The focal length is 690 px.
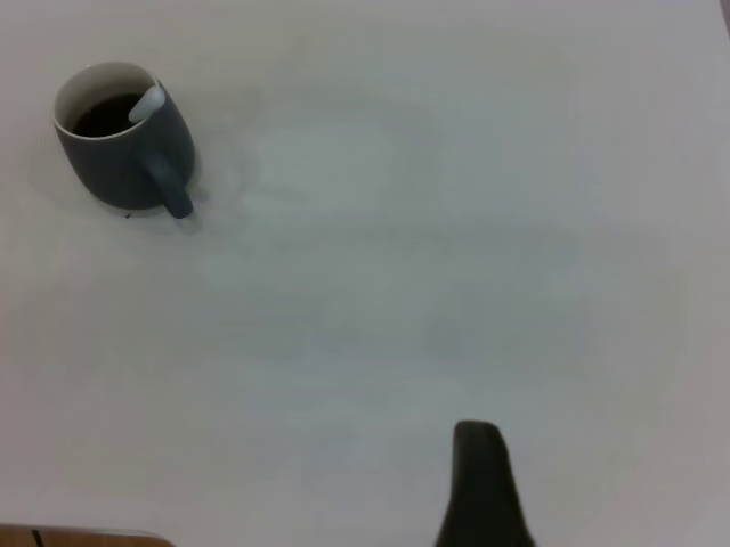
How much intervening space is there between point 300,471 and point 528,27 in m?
0.486

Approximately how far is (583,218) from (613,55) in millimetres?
198

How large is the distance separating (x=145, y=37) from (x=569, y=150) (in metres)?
0.425

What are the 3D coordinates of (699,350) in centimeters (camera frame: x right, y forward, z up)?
(25.6, 52.6, -5.3)

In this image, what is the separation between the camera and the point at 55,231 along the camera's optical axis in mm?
584

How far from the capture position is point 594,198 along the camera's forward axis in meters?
0.593

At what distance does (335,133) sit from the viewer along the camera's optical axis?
63.2cm

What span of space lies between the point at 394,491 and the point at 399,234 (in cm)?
21.0

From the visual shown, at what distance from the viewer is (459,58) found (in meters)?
0.676

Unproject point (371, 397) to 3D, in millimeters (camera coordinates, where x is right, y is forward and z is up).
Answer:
(9, 509, -87)

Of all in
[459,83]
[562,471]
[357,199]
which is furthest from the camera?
[459,83]

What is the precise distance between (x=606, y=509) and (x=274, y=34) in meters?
0.521

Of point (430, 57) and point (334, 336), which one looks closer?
point (334, 336)

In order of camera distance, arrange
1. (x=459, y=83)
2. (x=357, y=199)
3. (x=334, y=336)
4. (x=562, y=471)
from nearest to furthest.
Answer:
(x=562, y=471), (x=334, y=336), (x=357, y=199), (x=459, y=83)

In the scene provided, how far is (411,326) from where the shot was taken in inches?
21.12

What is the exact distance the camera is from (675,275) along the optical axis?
557mm

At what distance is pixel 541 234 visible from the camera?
577 millimetres

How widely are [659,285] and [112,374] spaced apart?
0.428 metres

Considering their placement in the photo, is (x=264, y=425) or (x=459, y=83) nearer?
(x=264, y=425)

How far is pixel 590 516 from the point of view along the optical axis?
0.468 m

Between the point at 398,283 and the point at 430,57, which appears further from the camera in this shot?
the point at 430,57

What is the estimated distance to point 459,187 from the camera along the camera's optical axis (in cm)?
60.1

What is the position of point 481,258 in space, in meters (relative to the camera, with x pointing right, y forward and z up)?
(0.100, 0.566, 0.017)
